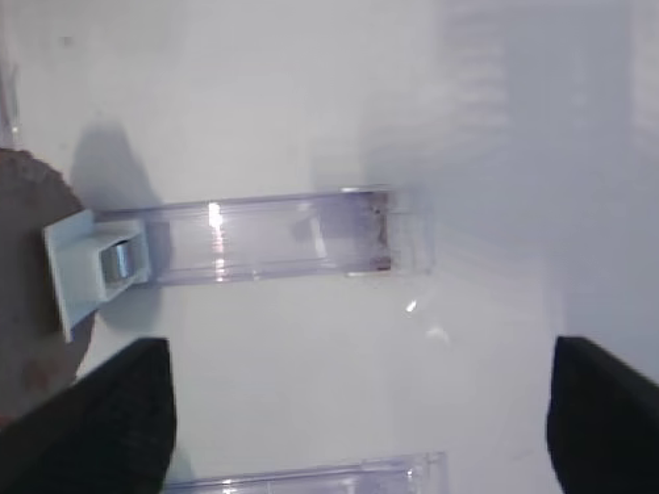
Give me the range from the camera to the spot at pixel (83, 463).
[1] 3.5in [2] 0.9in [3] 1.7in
1
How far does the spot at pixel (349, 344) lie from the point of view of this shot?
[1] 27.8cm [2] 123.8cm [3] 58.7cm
1
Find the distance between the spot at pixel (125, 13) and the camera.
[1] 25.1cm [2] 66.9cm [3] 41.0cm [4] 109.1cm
1
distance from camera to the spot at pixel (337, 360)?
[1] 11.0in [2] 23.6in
1
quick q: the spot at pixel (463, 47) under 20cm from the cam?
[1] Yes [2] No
2
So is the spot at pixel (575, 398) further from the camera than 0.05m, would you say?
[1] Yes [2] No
1
